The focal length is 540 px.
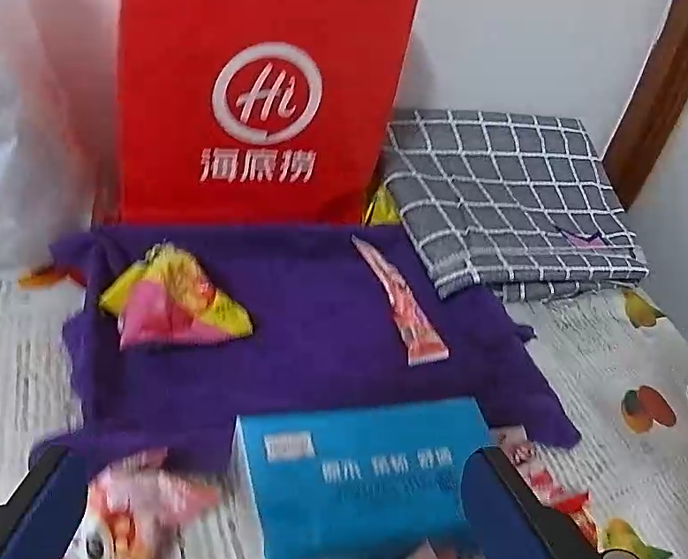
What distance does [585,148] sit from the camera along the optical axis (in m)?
0.659

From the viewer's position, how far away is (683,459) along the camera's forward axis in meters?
0.414

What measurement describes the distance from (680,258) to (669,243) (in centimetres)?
3.0

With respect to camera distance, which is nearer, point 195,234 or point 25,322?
point 25,322

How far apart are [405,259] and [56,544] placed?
0.440m

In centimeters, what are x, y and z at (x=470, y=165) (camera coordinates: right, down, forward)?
(14.1, -12.6, 58.3)

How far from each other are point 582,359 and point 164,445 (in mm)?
388

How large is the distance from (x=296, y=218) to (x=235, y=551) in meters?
0.293

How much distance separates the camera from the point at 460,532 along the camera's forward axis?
0.896 ft

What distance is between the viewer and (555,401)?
1.265 ft

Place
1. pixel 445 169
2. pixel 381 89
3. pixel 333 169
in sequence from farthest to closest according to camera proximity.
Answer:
pixel 445 169, pixel 333 169, pixel 381 89

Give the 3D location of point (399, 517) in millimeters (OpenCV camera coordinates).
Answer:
(31, 122, 261)

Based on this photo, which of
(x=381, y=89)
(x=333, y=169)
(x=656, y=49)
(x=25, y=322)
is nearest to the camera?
(x=25, y=322)

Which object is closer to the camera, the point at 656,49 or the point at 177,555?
the point at 177,555

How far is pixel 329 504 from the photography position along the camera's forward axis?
25.8 centimetres

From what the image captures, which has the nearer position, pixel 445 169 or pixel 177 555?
pixel 177 555

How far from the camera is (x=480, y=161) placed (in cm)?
59.1

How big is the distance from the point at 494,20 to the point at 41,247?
511mm

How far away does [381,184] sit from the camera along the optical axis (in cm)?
52.9

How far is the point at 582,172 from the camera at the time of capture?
2.114 ft

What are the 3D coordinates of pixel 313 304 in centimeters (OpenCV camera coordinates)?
(-2.5, 2.0, 44.8)

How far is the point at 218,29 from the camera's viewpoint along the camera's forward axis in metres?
0.345

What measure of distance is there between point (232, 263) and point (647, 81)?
634 mm
